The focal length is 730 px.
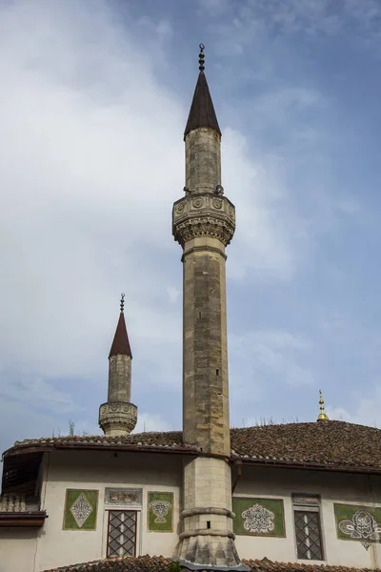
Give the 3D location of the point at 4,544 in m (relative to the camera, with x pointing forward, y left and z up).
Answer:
(15.54, 3.97, -5.52)

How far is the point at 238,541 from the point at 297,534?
4.85ft

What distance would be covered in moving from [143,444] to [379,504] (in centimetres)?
609

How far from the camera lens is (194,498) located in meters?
16.0

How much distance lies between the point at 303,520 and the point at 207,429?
3165mm

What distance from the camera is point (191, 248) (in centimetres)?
1931

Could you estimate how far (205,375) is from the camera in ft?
57.5

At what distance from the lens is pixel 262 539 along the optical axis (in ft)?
54.7

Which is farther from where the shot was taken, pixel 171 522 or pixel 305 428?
pixel 305 428

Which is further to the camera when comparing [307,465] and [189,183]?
[189,183]

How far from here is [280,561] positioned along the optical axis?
1645cm

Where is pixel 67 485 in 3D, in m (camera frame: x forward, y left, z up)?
(16.28, 2.76, -4.46)

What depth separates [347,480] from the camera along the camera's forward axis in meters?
17.8

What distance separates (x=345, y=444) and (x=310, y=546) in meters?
3.24

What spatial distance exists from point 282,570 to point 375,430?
685 centimetres

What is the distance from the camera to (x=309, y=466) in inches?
663

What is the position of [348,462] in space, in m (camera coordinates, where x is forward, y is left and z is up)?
(17.14, -3.71, -4.16)

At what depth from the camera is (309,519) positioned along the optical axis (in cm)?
1722

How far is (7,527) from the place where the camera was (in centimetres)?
1558

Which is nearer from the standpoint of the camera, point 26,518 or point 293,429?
point 26,518

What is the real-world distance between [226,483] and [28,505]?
455 centimetres
